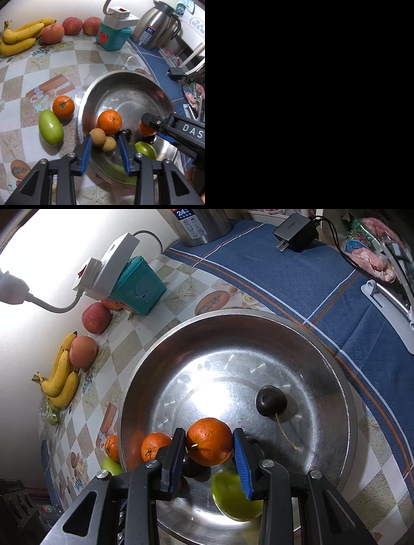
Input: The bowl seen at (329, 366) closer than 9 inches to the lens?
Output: yes
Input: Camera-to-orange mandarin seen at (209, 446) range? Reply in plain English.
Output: Looks like 4.2 inches.
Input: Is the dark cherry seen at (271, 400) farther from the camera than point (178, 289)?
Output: no
